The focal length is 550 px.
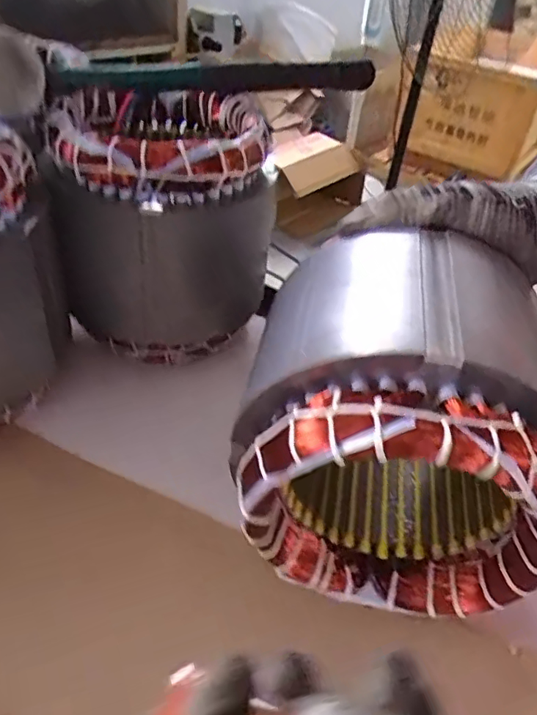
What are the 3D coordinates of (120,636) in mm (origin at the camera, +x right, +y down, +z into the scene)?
(-84, 160, 317)

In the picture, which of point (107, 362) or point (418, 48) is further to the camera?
point (418, 48)

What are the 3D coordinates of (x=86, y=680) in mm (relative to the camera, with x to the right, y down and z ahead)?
(-98, 174, 298)

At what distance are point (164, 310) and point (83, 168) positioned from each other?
13.3 cm

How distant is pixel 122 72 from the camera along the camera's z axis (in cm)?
35.5

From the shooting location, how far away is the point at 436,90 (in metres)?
2.49

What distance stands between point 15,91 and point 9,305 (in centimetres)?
12.3

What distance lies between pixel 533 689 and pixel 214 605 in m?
0.17

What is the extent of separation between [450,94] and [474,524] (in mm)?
2724

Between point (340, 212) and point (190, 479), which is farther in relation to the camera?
point (340, 212)

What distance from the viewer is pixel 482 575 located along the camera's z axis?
25.9cm

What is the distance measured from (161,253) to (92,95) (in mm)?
115

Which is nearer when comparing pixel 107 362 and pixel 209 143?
pixel 209 143

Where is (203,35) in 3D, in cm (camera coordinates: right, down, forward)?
(-18.8, -93.2, 160.3)

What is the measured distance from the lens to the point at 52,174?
1.063ft

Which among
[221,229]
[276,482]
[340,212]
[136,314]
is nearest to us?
[276,482]

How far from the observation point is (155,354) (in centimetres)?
40.2

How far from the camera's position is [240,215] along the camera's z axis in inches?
15.09

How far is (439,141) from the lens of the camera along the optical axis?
2644 millimetres

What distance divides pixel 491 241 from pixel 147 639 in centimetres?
29.0

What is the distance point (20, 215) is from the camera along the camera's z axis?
309mm

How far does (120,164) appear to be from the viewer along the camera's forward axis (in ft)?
1.03

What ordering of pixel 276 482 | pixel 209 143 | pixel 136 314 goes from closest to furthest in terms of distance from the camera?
pixel 276 482 < pixel 209 143 < pixel 136 314
